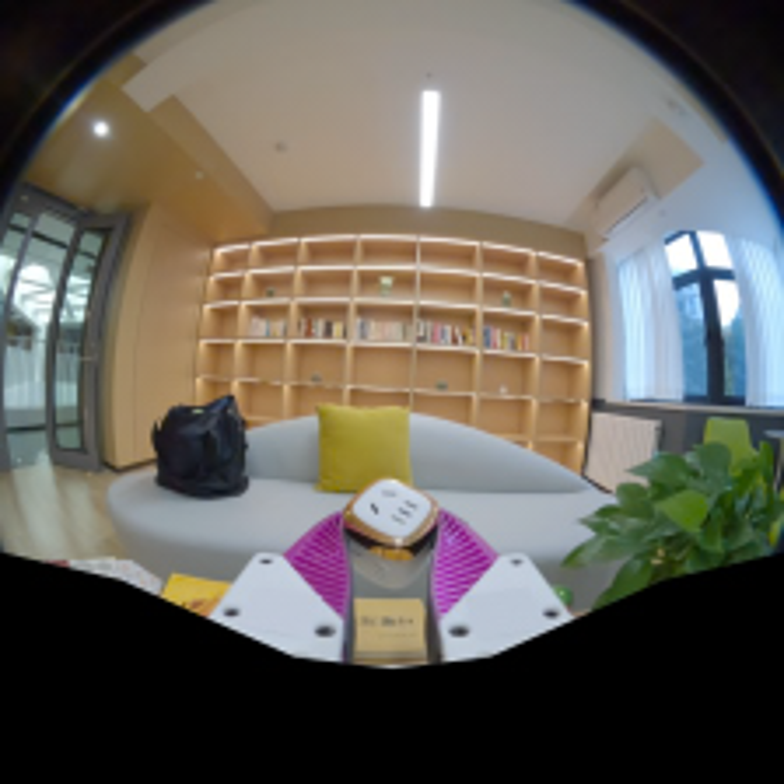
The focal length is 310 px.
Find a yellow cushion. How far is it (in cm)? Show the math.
Pixel: (358, 446)
Edges: (320, 449), (407, 449)
Span in pixels = 407 - 320 = 87 px
True span: about 35.8 cm
Distance = focal length * true span / span in pixels = 310 * 35.8 / 87 = 127.6 cm
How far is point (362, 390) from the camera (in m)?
2.691
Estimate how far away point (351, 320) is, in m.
2.612
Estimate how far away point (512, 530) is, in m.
0.847
